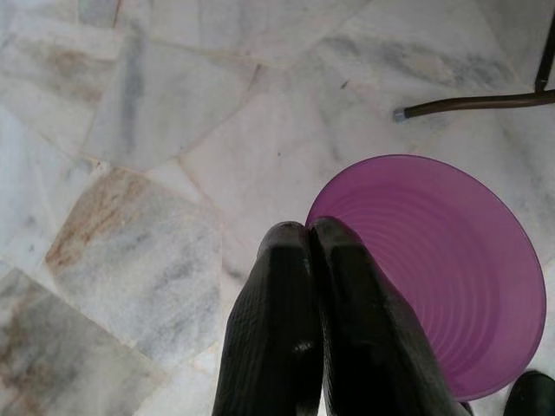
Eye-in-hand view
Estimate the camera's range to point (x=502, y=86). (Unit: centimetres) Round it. ~74 cm
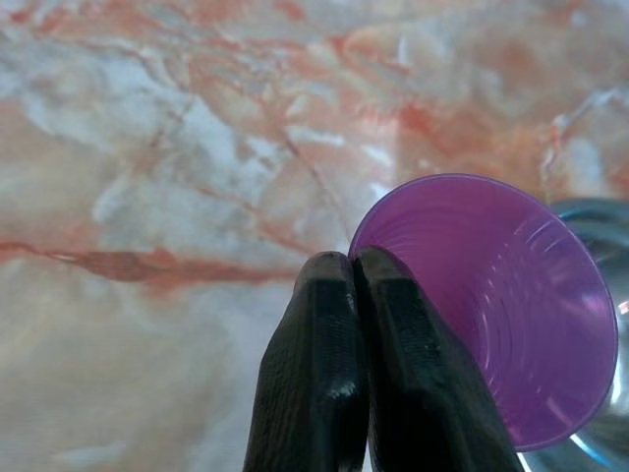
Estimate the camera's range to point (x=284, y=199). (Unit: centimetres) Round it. ~24 cm
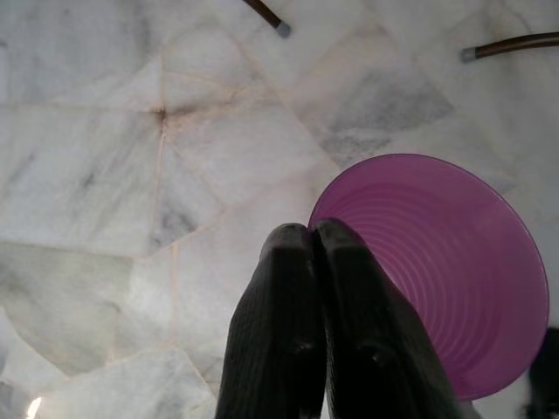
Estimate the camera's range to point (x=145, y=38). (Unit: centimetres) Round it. ~82 cm
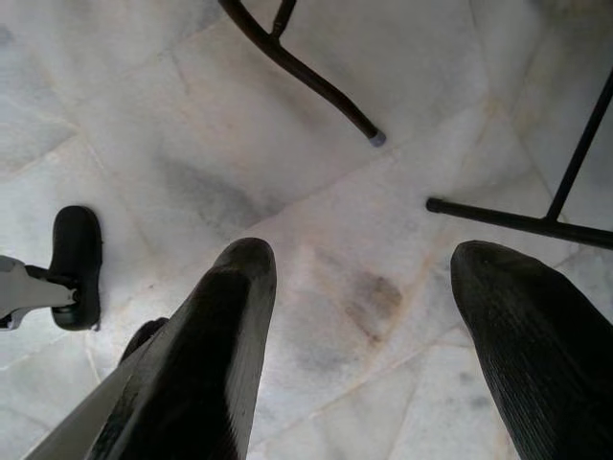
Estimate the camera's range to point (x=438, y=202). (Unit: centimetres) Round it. ~64 cm
